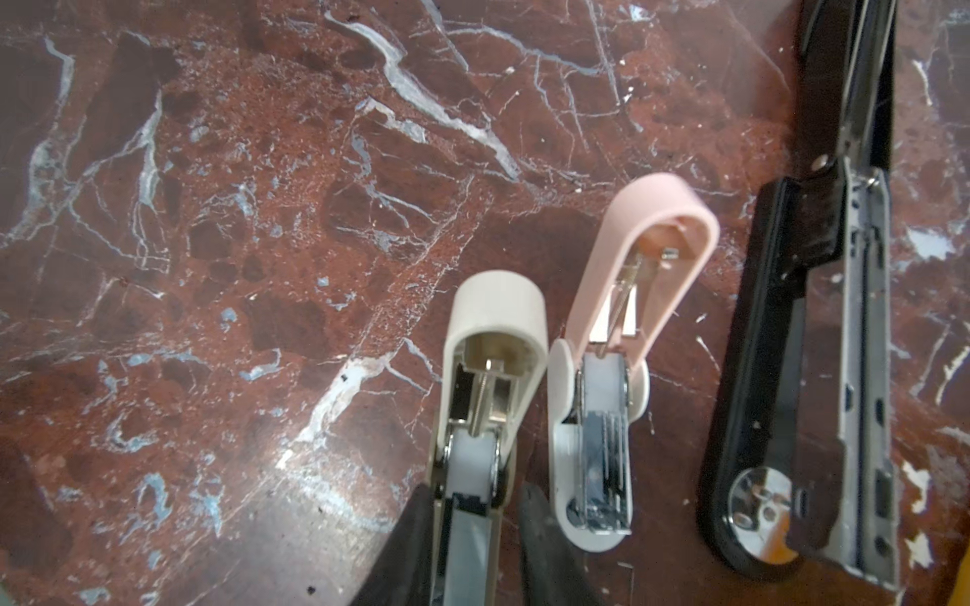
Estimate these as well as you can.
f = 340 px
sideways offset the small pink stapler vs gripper Right 0.044 meters
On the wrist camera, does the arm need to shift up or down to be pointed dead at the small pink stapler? Up
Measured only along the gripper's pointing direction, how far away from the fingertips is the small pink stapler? 0.016 meters
